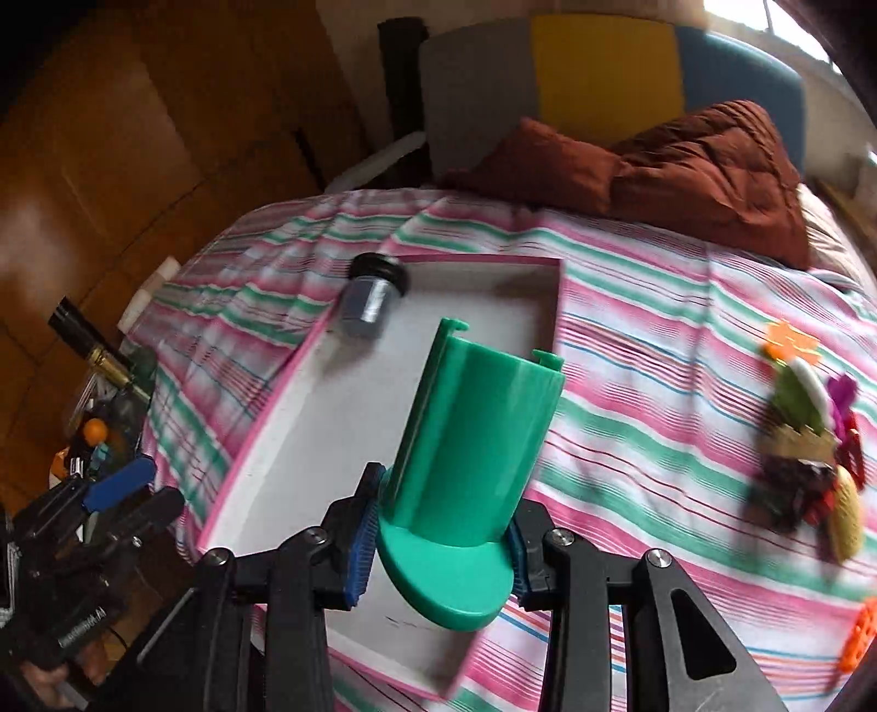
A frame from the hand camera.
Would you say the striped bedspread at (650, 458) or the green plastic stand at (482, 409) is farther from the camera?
the striped bedspread
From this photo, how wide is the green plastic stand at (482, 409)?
0.034m
